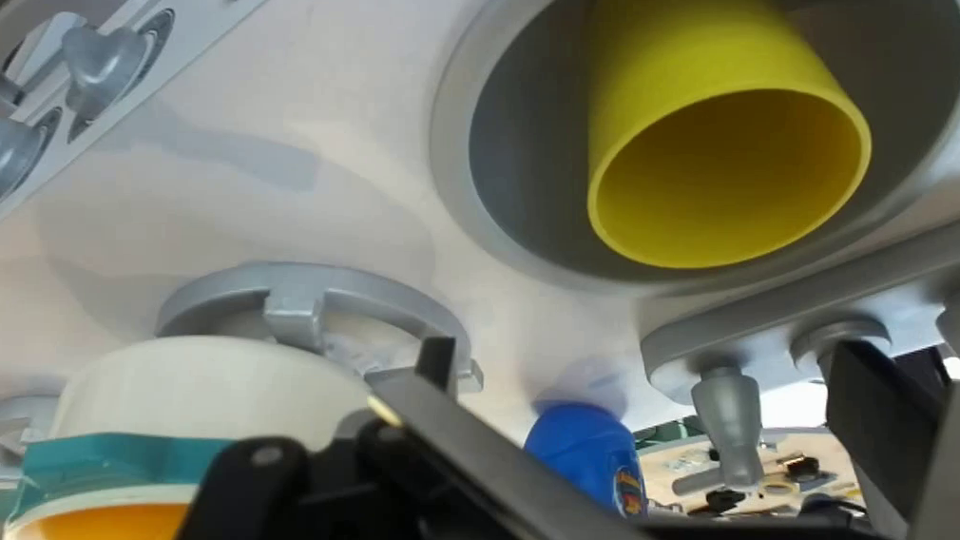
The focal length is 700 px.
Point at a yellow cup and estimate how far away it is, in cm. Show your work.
Position in the image: (663, 62)
Edge pixels: (588, 103), (854, 103)
Span in pixels = 854 - 588 = 266 px
Actual span ~ 6.5 cm
Distance = focal length * actual span / span in pixels = 700 * 6.5 / 266 = 17.1 cm
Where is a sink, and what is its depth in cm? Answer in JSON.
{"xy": [520, 178], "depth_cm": 22.0}
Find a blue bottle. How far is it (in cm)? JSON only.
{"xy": [584, 453], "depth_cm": 33.3}
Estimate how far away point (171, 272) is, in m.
0.253
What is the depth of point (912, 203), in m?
0.234
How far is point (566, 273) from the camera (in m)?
0.262
